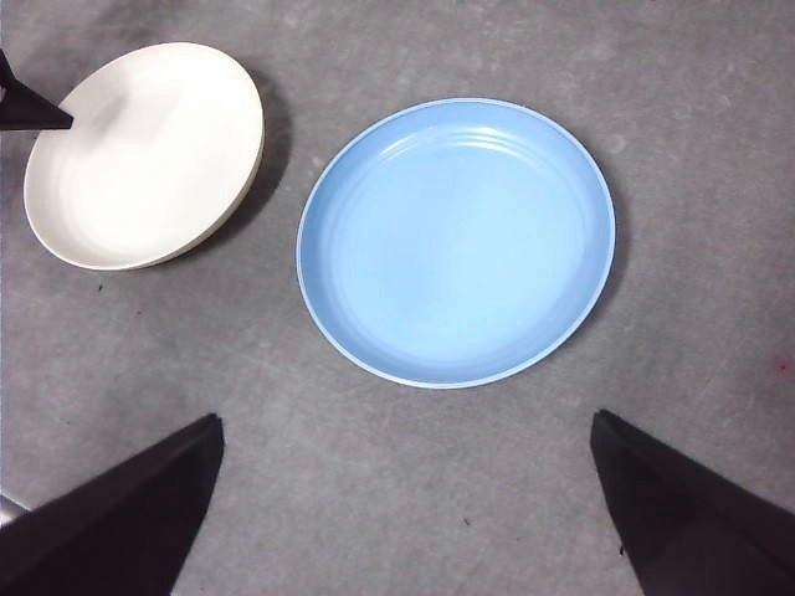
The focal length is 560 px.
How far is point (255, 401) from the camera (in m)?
0.368
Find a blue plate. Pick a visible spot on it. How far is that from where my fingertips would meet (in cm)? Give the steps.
Where the fingertips would meet: at (411, 430), depth ≈ 12.3 cm
Blue plate: at (454, 242), depth ≈ 37.2 cm
Ahead = object depth − fingertip depth = 37.2 − 12.3 = 24.9 cm
Right of the fingertips ≈ 3.0 cm
Down from the fingertips ≈ -6.5 cm
Distance = √(ahead² + right² + down²) = √(24.9² + 3.0² + (-6.5)²) = 25.9 cm
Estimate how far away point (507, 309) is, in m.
0.348
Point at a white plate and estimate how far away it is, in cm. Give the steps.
Pixel: (138, 154)
Edge pixels: (52, 252), (240, 64)
Span in the image = √((240 − 52)² + (252 − 64)²) = 266 px
Real span ≈ 19.9 cm
Depth = focal length × real span ÷ span in the image = 560 × 19.9 ÷ 266 = 41.9 cm
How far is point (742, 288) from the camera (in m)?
0.327
